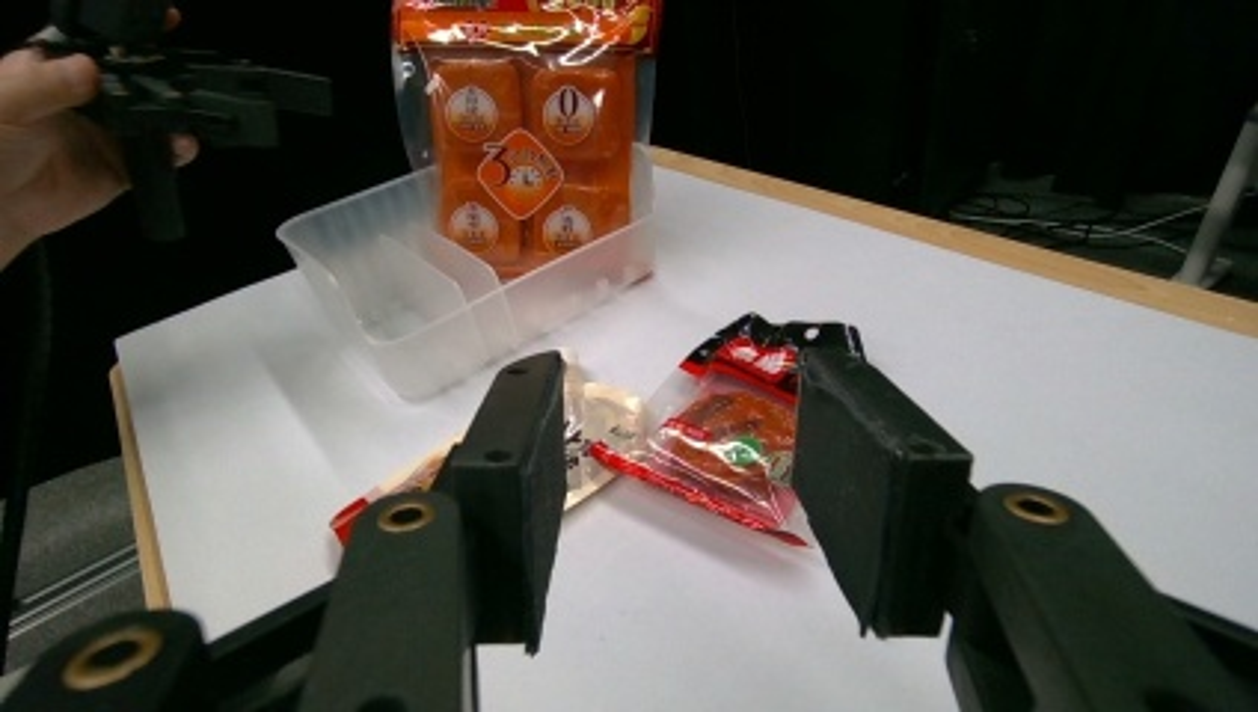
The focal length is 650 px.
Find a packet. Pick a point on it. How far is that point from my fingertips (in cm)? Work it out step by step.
Where the fingertips would meet: at (678, 393), depth ≈ 11.2 cm
Packet: at (526, 84), depth ≈ 43.9 cm
Forward = object depth - fingertip depth = 43.9 - 11.2 = 32.7 cm
Right of the fingertips ≈ -7.8 cm
Down from the fingertips ≈ -19.2 cm
Distance = √(forward² + right² + down²) = √(32.7² + (-7.8)² + (-19.2)²) = 38.7 cm
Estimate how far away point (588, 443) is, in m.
0.337
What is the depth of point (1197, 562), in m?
0.248
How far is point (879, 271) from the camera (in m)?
0.452
